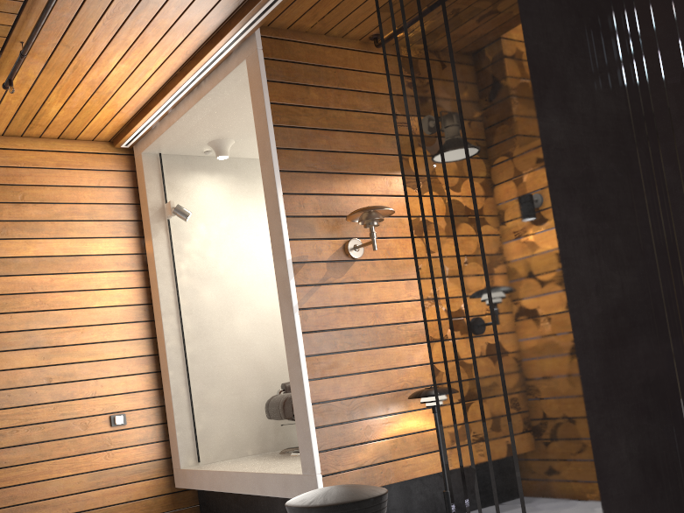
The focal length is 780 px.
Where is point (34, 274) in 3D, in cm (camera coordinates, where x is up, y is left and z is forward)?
(-13, 224, 556)

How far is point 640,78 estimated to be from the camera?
7.42ft

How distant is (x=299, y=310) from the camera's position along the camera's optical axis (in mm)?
4378

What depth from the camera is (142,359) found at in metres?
5.87

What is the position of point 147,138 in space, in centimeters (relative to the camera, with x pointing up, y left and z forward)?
(89, 148, 593)

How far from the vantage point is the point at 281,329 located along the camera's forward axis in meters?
6.44

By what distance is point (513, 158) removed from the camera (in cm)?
188

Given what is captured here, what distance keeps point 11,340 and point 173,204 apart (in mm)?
1561

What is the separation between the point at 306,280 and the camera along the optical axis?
4.42 m

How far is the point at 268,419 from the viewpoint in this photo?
243 inches

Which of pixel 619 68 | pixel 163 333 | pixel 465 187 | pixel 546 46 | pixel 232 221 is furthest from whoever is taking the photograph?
pixel 232 221

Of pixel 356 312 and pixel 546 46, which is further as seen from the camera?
pixel 356 312

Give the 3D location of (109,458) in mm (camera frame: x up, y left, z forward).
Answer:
(-1487, 1713, 5555)

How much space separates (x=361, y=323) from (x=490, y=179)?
283cm

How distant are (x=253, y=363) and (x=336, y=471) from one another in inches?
82.2

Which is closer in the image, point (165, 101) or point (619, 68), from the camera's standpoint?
point (619, 68)

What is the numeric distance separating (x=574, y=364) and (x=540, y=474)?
0.29 metres

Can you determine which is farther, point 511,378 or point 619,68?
point 619,68

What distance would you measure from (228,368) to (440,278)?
440cm

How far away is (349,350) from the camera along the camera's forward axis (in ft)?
14.7

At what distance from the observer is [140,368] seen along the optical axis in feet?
19.2

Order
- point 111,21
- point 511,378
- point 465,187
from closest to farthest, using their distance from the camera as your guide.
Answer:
point 511,378
point 465,187
point 111,21

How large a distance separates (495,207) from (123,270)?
15.2ft
